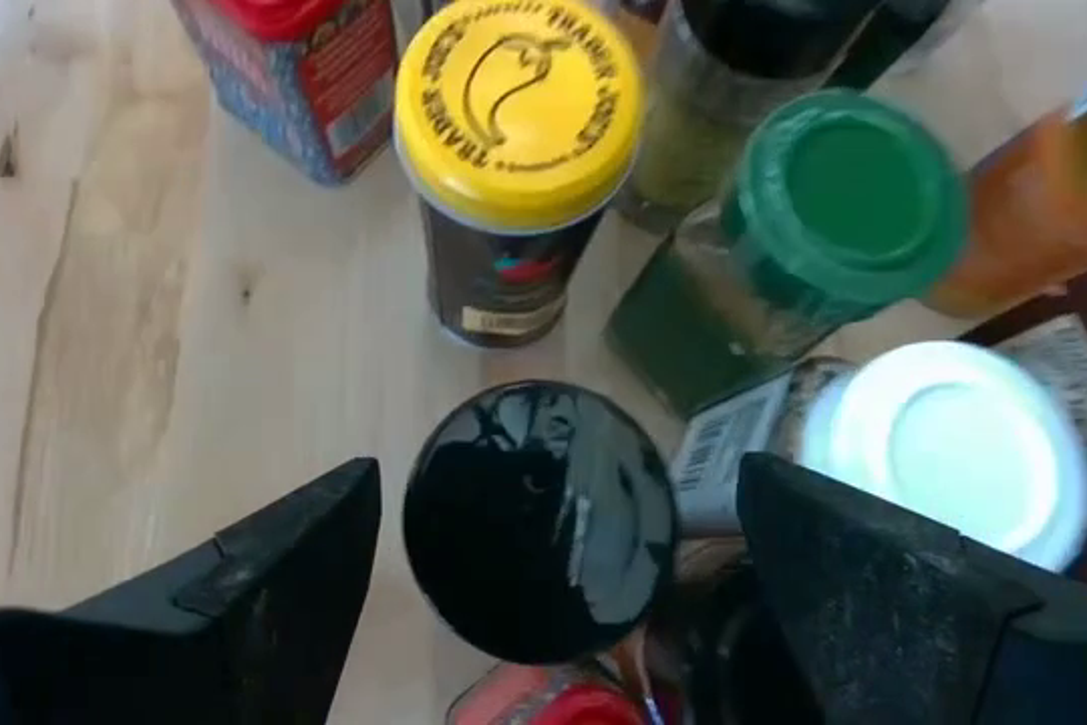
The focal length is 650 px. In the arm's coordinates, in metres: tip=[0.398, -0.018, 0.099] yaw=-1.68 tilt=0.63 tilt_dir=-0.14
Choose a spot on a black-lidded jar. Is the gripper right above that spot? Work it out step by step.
Black-lidded jar: pixel (536, 528)
Where the gripper would land: (552, 481)
Gap right in the image ≈ -0.003 m
Gap up in the image ≈ -0.007 m
Image right, in the arm's axes = (cos(yaw), sin(yaw)) = (cos(-1.68), sin(-1.68)) = (-0.109, -0.994)
Image up, in the arm's axes = (-sin(yaw), cos(yaw)) = (0.994, -0.109)
Move = gap right * image right + gap up * image up = -0.003 * (-0.109, -0.994) + (-0.007) * (0.994, -0.109) = (-0.007, 0.004) m
Target = tip + move = (0.398, -0.018) + (-0.007, 0.004) = (0.391, -0.014) m
Distance to move = sqrt((-0.007)^2 + 0.004^2) = 0.008 m
Lined up (within 0.02 m)? 0.008 < 0.02, so yes
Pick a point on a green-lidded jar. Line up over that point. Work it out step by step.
Green-lidded jar: pixel (844, 192)
Where the gripper would land: (552, 481)
Gap right in the image ≈ 0.057 m
Gap up in the image ≈ 0.053 m
Image right, in the arm's axes = (cos(yaw), sin(yaw)) = (cos(-1.68), sin(-1.68)) = (-0.109, -0.994)
Image up, in the arm's axes = (-sin(yaw), cos(yaw)) = (0.994, -0.109)
Move = gap right * image right + gap up * image up = 0.057 * (-0.109, -0.994) + 0.053 * (0.994, -0.109) = (0.046, -0.062) m
Target = tip + move = (0.398, -0.018) + (0.046, -0.062) = (0.444, -0.080) m
Distance to move = sqrt(0.046^2 + (-0.062)^2) = 0.077 m
Already lined up (within 0.02 m)? 0.077 >= 0.02, so no
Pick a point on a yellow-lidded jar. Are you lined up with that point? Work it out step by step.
Yellow-lidded jar: pixel (518, 81)
Where the gripper would land: (552, 481)
Gap right in the image ≈ -0.005 m
Gap up in the image ≈ 0.073 m
Image right, in the arm's axes = (cos(yaw), sin(yaw)) = (cos(-1.68), sin(-1.68)) = (-0.109, -0.994)
Image up, in the arm's axes = (-sin(yaw), cos(yaw)) = (0.994, -0.109)
Move = gap right * image right + gap up * image up = -0.005 * (-0.109, -0.994) + 0.073 * (0.994, -0.109) = (0.073, -0.003) m
Target = tip + move = (0.398, -0.018) + (0.073, -0.003) = (0.471, -0.021) m
Distance to move = sqrt(0.073^2 + (-0.003)^2) = 0.073 m
Lined up (within 0.02 m)? 0.073 >= 0.02, so no
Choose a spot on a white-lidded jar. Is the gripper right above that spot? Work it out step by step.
White-lidded jar: pixel (951, 444)
Where the gripper would land: (552, 481)
Gap right in the image ≈ 0.071 m
Gap up in the image ≈ 0.007 m
Image right, in the arm's axes = (cos(yaw), sin(yaw)) = (cos(-1.68), sin(-1.68)) = (-0.109, -0.994)
Image up, in the arm's axes = (-sin(yaw), cos(yaw)) = (0.994, -0.109)
Move = gap right * image right + gap up * image up = 0.071 * (-0.109, -0.994) + 0.007 * (0.994, -0.109) = (-0.001, -0.071) m
Target = tip + move = (0.398, -0.018) + (-0.001, -0.071) = (0.397, -0.089) m
Distance to move = sqrt((-0.001)^2 + (-0.071)^2) = 0.071 m
Lined up (within 0.02 m)? 0.071 >= 0.02, so no
